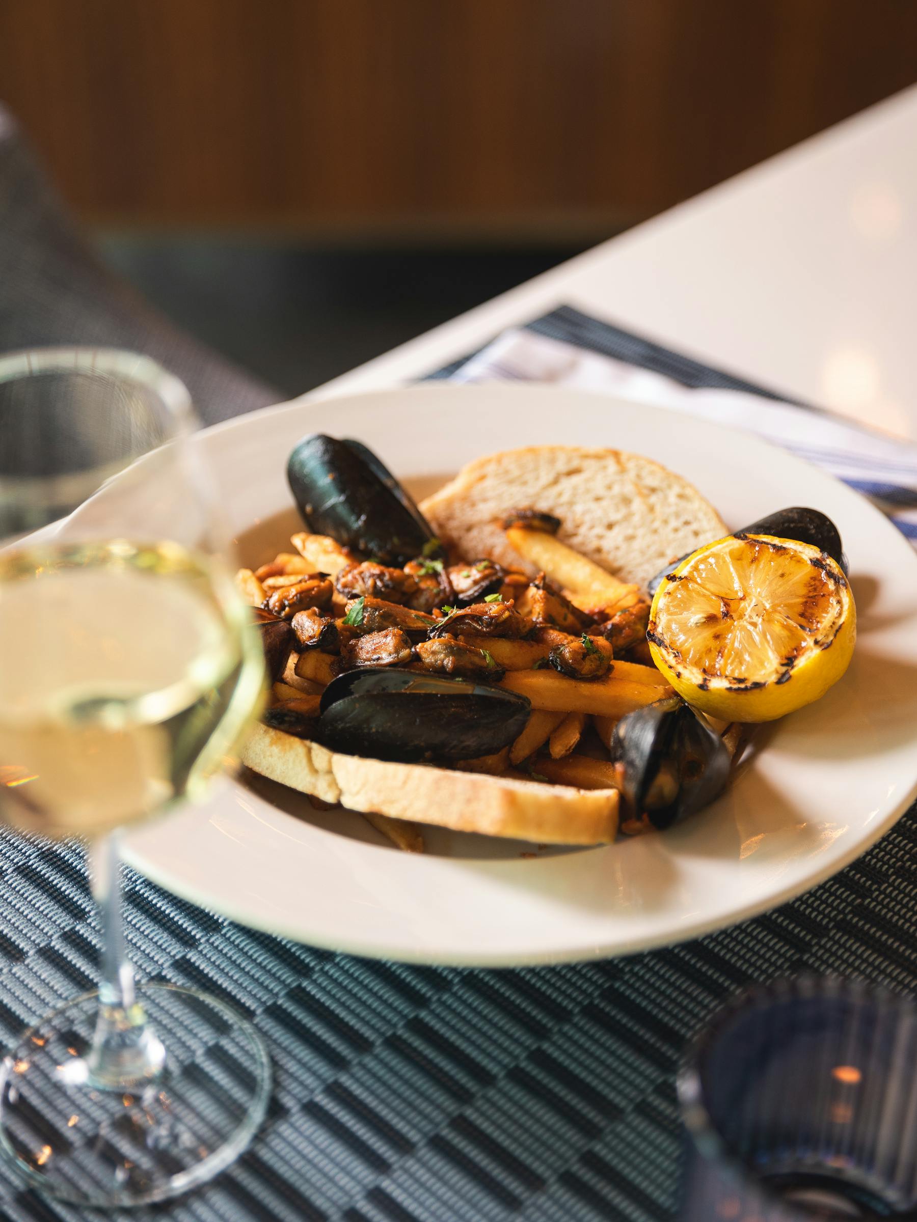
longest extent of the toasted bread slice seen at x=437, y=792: 11.2 cm
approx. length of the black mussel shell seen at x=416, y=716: 6.3 cm
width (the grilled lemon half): 6.1 cm
